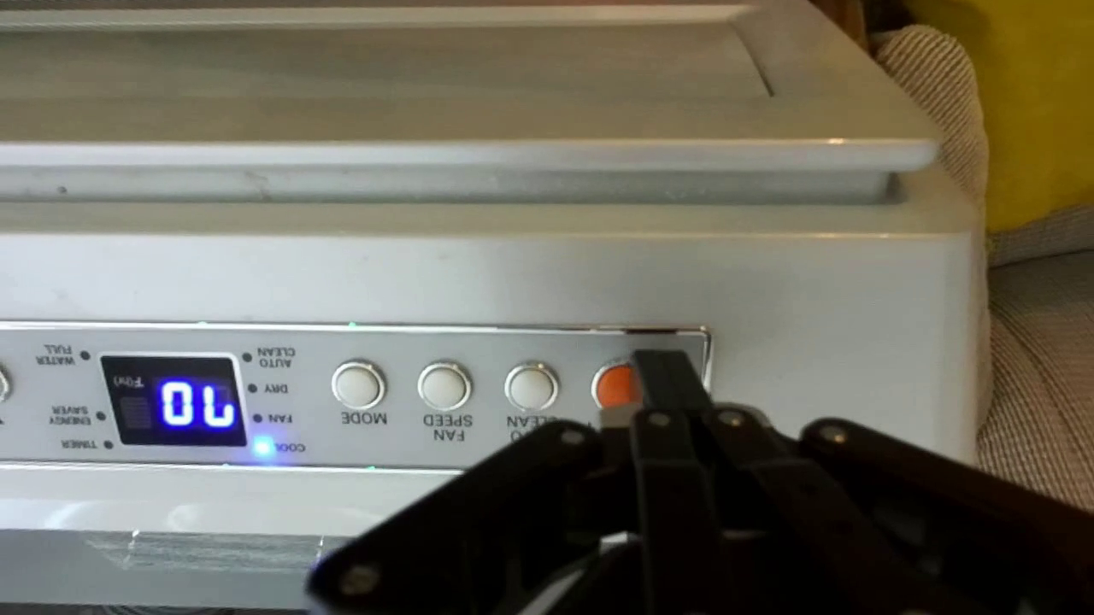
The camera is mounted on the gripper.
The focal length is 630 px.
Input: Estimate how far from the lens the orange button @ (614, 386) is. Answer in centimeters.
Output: 18.3 cm
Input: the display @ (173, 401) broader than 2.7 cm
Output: yes
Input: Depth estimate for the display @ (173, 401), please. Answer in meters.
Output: 0.191 m
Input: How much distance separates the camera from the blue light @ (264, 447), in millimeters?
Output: 194 mm
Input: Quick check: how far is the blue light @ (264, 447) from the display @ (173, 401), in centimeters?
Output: 3.0 cm
